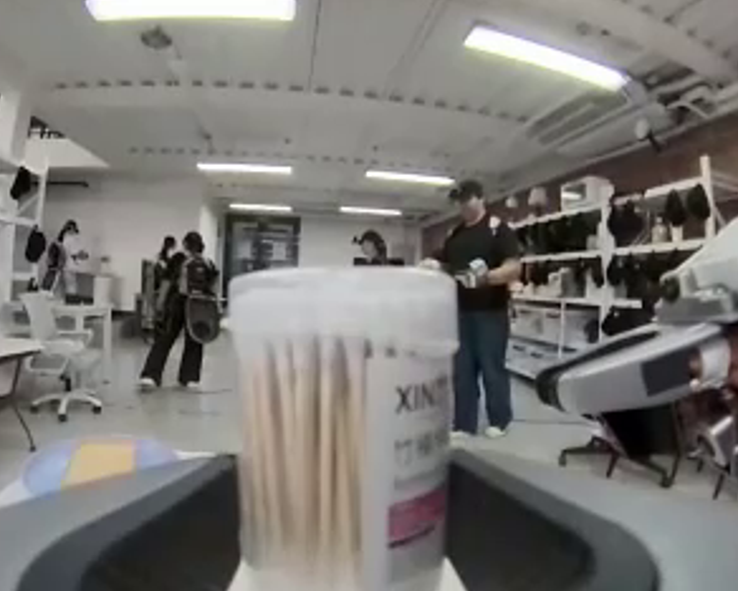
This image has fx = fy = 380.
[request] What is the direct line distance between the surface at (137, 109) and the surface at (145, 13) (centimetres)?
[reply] 228.1 centimetres
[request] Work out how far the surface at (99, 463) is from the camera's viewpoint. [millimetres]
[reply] 464 millimetres
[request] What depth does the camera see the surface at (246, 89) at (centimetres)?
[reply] 320.4 centimetres
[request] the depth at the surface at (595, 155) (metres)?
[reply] 3.824 metres
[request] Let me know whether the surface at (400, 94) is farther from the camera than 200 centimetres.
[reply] yes
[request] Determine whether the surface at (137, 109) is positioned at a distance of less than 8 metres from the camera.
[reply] yes
